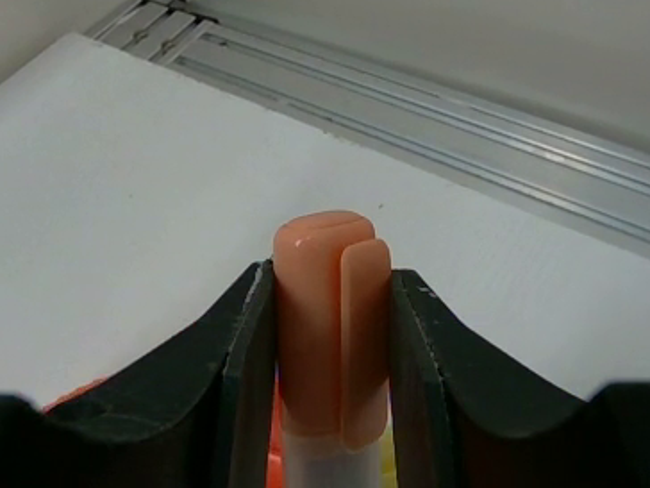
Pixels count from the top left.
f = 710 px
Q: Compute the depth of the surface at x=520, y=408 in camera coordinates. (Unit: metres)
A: 0.076 m
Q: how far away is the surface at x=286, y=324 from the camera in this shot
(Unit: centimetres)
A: 13.2 cm
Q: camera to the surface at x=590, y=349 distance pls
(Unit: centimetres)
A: 31.0 cm
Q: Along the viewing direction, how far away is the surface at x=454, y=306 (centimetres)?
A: 33.2 cm
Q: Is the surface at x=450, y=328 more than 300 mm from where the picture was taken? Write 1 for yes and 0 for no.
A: 0
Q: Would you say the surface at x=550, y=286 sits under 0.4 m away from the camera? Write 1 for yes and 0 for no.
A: 1
